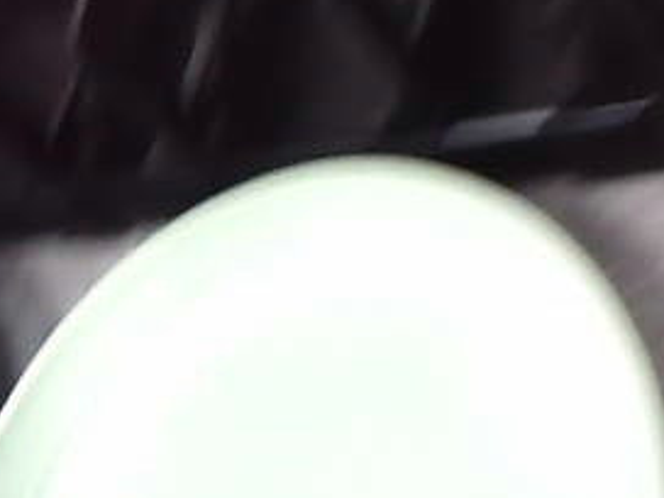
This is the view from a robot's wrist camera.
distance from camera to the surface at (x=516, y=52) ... 0.299 m
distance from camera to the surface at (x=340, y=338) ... 0.307 m
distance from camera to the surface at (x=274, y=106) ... 0.335 m
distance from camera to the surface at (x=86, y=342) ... 0.338 m
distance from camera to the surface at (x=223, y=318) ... 0.336 m
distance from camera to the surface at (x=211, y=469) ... 0.313 m
